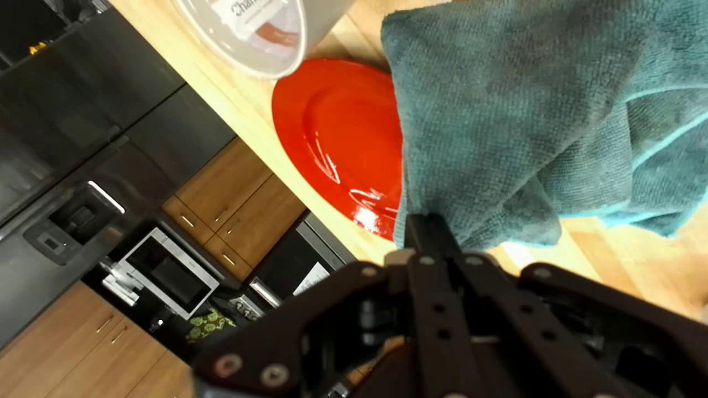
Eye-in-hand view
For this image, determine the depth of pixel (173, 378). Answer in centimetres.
256.7 centimetres
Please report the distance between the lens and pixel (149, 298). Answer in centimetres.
263.2 centimetres
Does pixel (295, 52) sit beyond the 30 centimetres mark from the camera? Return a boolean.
false
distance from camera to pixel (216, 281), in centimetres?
259.0 centimetres
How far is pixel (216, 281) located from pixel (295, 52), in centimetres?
259.4 centimetres
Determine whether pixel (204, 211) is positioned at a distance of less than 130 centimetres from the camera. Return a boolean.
false
